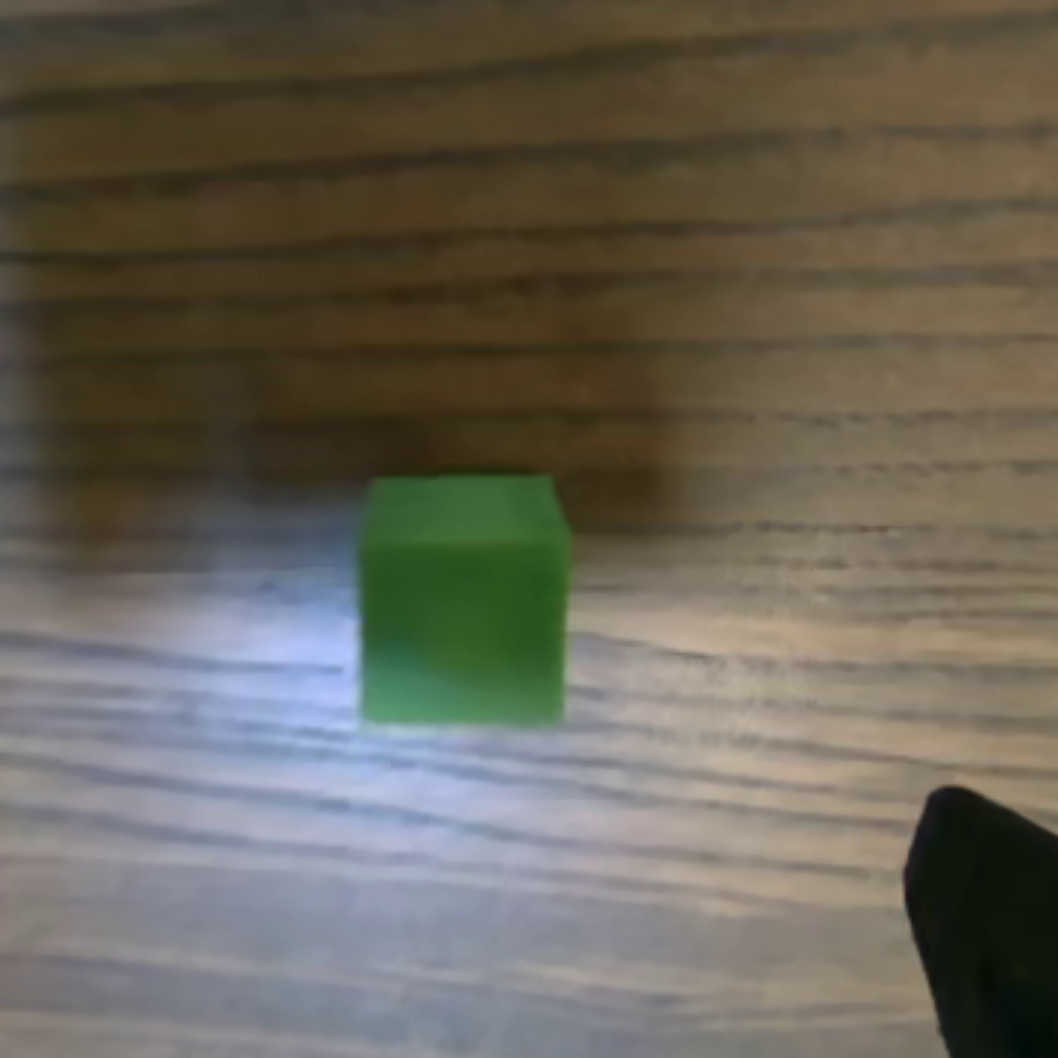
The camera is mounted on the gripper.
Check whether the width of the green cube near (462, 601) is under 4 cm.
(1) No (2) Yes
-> (2) Yes
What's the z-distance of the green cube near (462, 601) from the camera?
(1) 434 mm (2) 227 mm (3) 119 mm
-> (3) 119 mm
